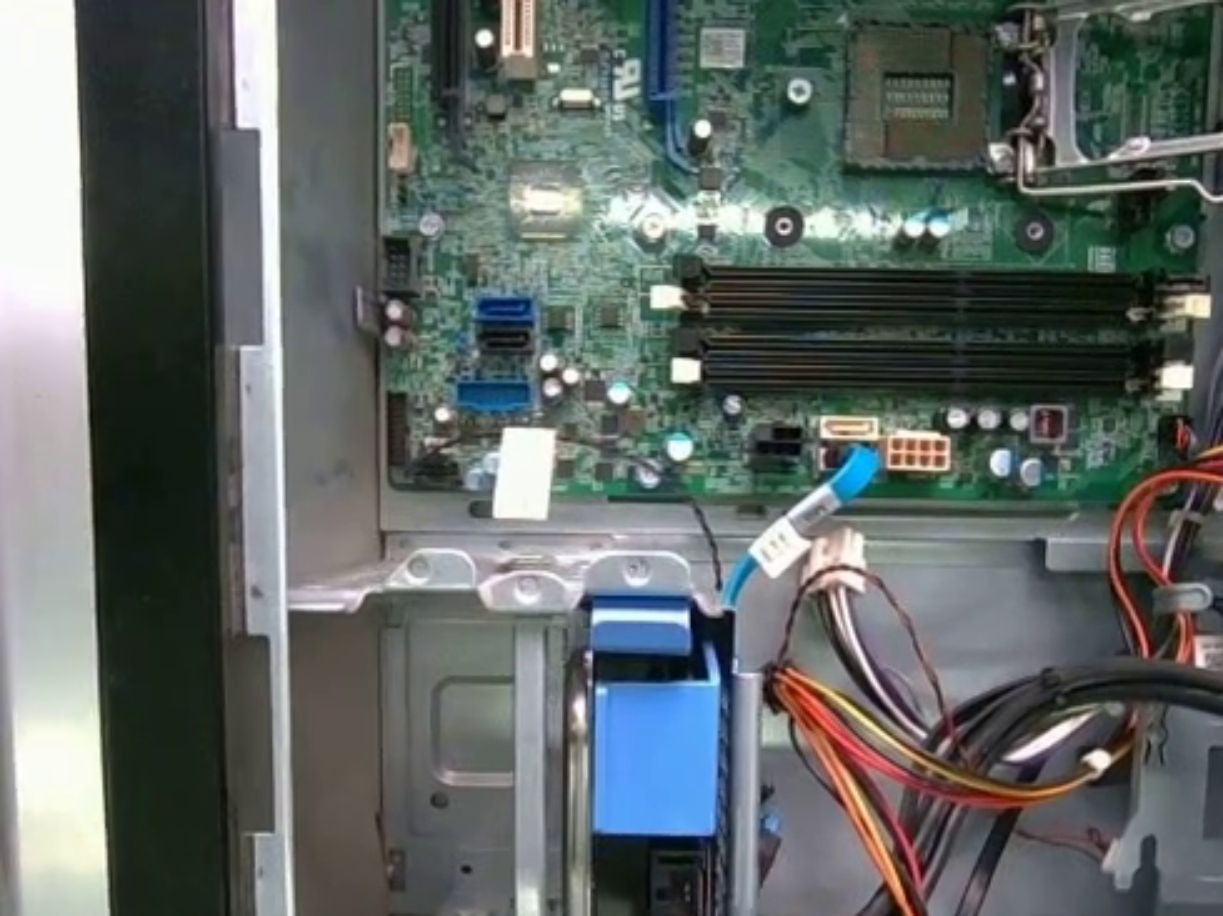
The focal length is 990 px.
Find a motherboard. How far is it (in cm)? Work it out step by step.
Position in the image: (711, 231)
Endpoints: (383, 246), (1196, 246)
Size in pixels = 1196 - 383 = 813 px
True size ≈ 24.1 cm
Depth = focal length * true size / size in pixels = 990 * 24.1 / 813 = 29.3 cm
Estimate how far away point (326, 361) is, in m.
0.255
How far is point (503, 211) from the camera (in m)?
0.293
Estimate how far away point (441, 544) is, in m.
0.312
